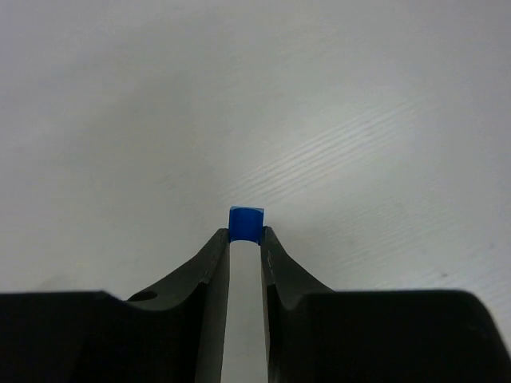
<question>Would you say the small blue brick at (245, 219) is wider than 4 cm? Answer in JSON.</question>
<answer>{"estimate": false}</answer>
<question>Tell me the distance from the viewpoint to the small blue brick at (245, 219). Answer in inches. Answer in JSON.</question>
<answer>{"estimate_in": 5.5}</answer>
